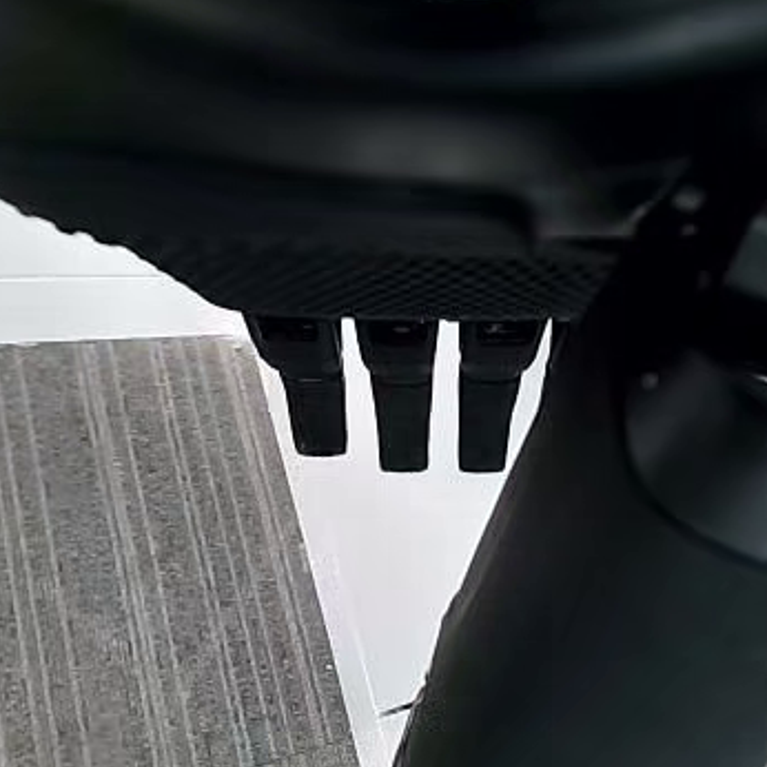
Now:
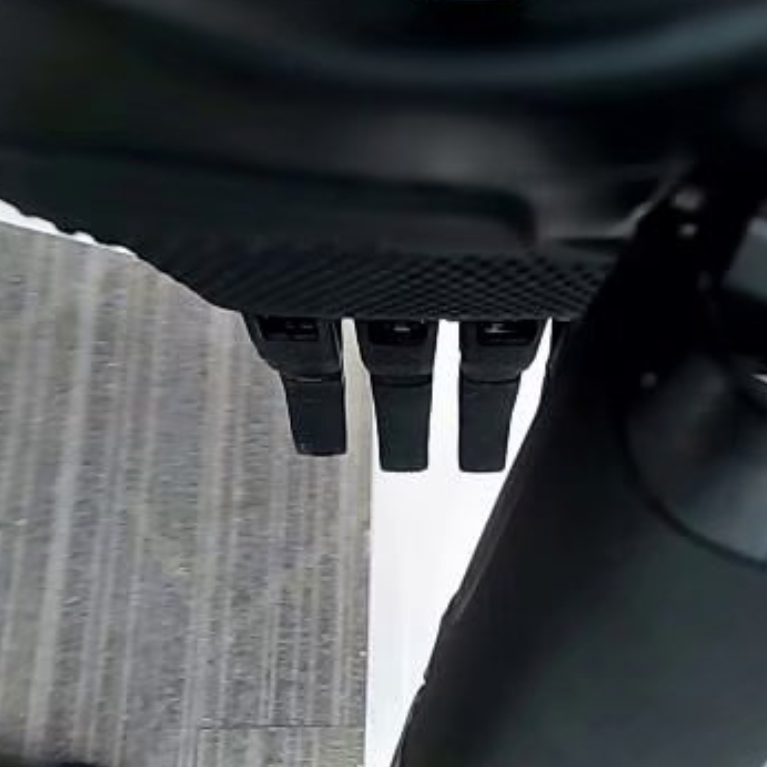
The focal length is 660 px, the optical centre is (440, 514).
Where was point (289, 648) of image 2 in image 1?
[251, 685]
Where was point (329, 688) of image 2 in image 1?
[303, 711]
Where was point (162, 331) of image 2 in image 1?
[30, 411]
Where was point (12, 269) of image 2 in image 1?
out of view
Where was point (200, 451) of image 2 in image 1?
[103, 517]
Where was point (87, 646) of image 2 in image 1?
[40, 744]
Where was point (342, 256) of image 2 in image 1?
on the gripper
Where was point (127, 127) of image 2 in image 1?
on the gripper
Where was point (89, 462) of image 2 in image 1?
out of view
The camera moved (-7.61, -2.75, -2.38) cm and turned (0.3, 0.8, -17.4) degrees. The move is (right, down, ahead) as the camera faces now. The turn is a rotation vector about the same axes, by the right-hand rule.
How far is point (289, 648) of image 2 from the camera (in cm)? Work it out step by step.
Same point in image 1: (251, 685)
Lens distortion: small
With the camera's turn undone = (251, 685) rotated by (-0.3, -0.8, 17.4) degrees = (198, 623)
Parallax in x = 198 - 289 = -91 px
Pixels from centre = 198 - 440 = -242 px
Depth = (focal length * move right - pixels from centre * move ahead) / parallax = (660 * (-7.61) - (-242) * (-2.38)) / (-91) = (-5022.6 - 575.96) / (-91) = -5598.56 / (-91) = 61.5 cm
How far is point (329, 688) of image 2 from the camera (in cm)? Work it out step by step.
Same point in image 1: (303, 711)
Lens distortion: small
With the camera's turn undone = (303, 711) rotated by (-0.3, -0.8, 17.4) degrees = (240, 664)
Parallax in x = 240 - 329 = -89 px
Pixels from centre = 240 - 440 = -200 px
Depth = (focal length * move right - pixels from centre * move ahead) / parallax = (660 * (-7.61) - (-200) * (-2.38)) / (-89) = (-5022.6 - 476) / (-89) = -5498.6 / (-89) = 61.8 cm
